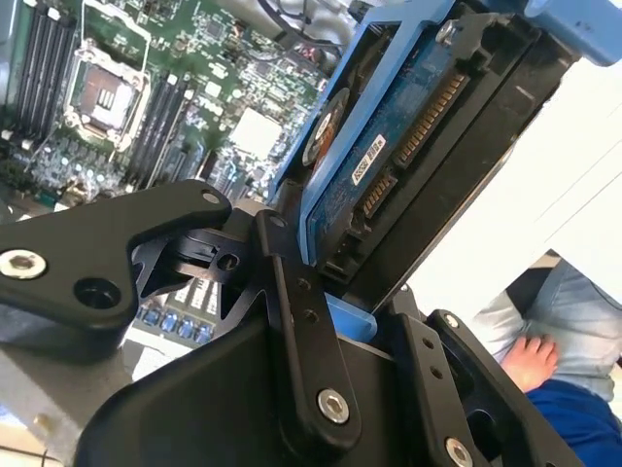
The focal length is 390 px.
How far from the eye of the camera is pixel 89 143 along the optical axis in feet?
1.476

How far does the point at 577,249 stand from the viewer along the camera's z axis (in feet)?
2.129

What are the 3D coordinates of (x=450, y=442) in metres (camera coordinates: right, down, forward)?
(0.026, 0.039, 0.071)

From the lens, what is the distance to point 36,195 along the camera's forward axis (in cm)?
48.0

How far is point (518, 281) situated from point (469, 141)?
113.1 cm

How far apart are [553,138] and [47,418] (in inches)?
21.87

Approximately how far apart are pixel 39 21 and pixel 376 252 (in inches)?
17.86

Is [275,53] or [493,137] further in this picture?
[275,53]

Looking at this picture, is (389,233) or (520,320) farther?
(520,320)

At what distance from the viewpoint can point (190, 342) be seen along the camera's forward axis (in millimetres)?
434

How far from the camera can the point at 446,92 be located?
91 mm

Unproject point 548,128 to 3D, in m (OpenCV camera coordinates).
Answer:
(0.292, -0.125, 0.466)

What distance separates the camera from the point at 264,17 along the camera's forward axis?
1.270 feet

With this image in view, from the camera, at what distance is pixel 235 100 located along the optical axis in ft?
1.391

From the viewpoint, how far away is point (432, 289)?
603 millimetres

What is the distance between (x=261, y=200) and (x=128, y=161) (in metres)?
0.166

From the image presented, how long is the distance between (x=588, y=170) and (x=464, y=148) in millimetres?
528

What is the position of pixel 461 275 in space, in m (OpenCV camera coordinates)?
(0.235, 0.068, 0.594)

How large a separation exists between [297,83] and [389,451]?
40.1 cm

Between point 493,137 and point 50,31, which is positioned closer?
point 493,137

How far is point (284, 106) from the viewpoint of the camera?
429mm

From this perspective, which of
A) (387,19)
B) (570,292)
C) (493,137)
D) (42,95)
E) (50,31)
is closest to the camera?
(493,137)

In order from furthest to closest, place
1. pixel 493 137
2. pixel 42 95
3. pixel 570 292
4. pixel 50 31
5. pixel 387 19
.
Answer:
pixel 570 292 > pixel 42 95 > pixel 50 31 > pixel 387 19 > pixel 493 137
